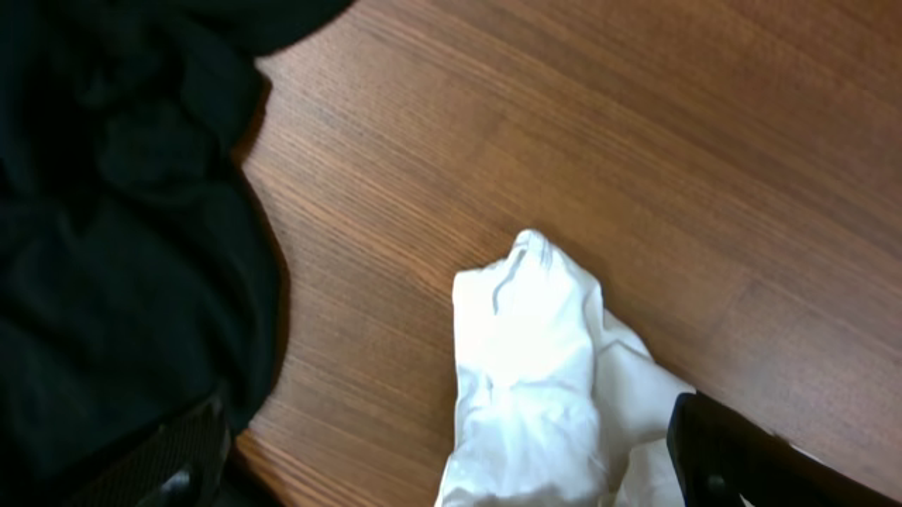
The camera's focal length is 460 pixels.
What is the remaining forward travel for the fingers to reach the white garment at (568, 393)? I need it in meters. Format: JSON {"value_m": 0.098}
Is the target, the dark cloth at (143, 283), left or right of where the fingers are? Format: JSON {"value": "left"}
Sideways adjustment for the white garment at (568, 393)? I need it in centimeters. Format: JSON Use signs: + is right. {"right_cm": 5.7}
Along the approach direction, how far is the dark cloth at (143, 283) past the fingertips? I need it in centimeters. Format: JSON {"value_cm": 12.7}
